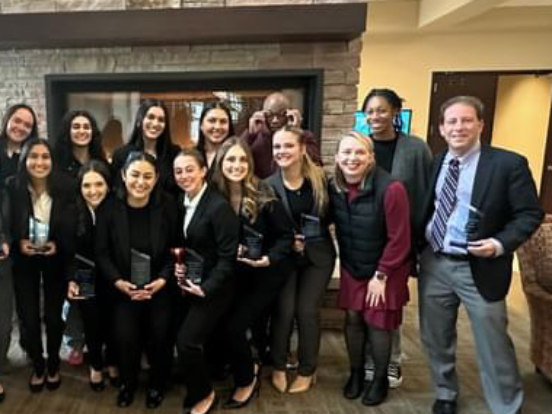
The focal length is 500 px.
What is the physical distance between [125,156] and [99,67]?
1.46m

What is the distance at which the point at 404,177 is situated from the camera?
2914mm

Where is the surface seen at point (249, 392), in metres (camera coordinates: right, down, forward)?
(-0.16, 0.99, 2.66)

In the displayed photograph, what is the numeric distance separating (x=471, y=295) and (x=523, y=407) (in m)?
0.91

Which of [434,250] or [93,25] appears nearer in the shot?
[434,250]

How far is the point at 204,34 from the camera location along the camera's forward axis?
3.45 metres

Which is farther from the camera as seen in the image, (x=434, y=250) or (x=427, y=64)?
(x=427, y=64)

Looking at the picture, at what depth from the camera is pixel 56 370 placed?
8.44 ft

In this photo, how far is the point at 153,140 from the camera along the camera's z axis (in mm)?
2779

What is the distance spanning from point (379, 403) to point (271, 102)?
1.89 m

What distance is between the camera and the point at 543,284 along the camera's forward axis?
3197mm

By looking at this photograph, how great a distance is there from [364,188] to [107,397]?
5.68 feet

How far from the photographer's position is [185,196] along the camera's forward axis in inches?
96.6

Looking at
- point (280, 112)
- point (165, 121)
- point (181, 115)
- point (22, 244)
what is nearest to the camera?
point (22, 244)

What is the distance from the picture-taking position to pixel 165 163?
2763mm

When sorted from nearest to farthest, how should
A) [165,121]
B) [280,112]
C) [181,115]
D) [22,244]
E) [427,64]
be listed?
[22,244]
[165,121]
[280,112]
[181,115]
[427,64]

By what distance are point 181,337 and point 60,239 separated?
2.55 ft

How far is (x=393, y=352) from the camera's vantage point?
3.10 m

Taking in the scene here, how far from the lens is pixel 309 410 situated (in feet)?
8.75

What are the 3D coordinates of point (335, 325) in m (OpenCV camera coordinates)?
(0.38, 0.86, 3.75)

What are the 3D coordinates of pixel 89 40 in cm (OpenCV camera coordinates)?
(-134, -119, 337)

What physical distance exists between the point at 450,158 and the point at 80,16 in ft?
8.25
